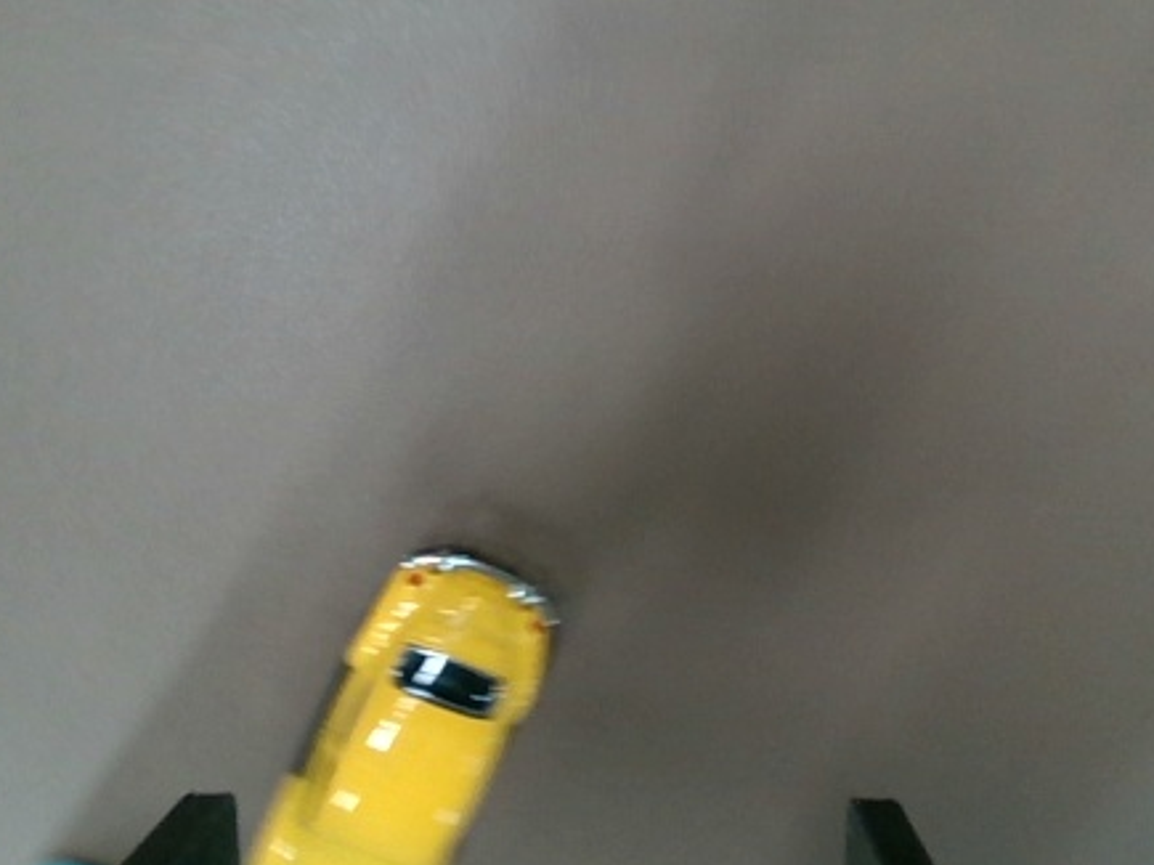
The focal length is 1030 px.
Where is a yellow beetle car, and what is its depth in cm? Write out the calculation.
Position in the image: (364, 826)
Edges: (332, 708), (487, 784)
Size in the image = sqrt((487 - 332)^2 + (784 - 708)^2) = 173 px
True size ≈ 4.3 cm
Distance = focal length * true size / size in the image = 1030 * 4.3 / 173 = 25.6 cm
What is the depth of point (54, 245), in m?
0.238
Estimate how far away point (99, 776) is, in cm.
27.2
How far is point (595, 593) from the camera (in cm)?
27.4
